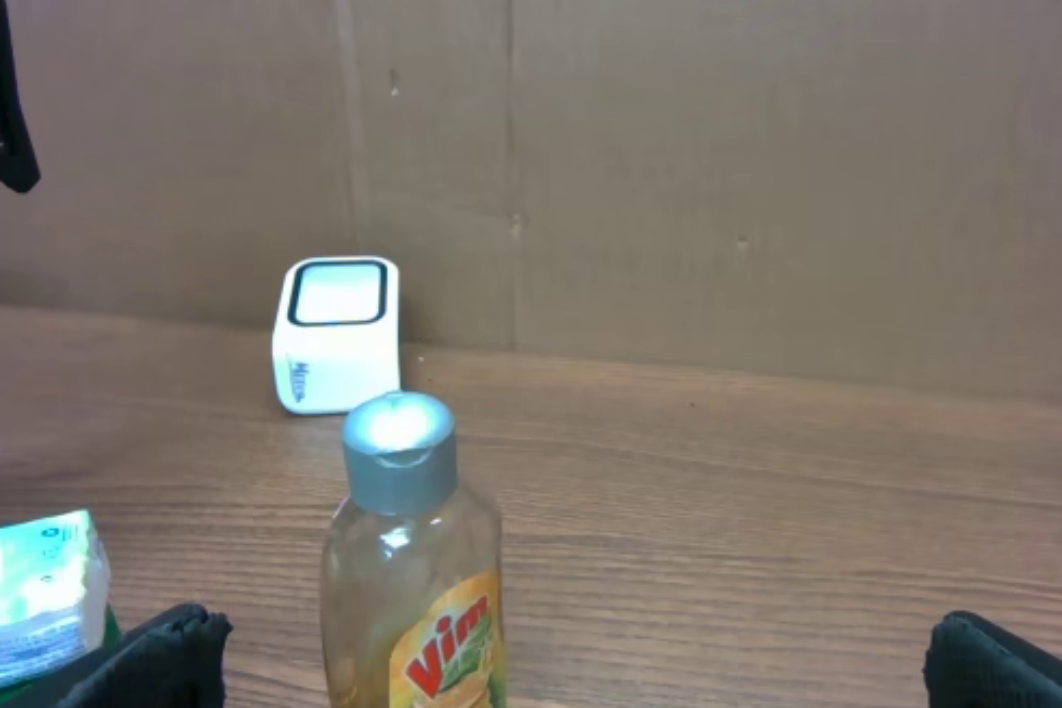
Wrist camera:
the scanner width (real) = 3.5 inches
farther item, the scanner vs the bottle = the scanner
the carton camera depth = 7.8 inches
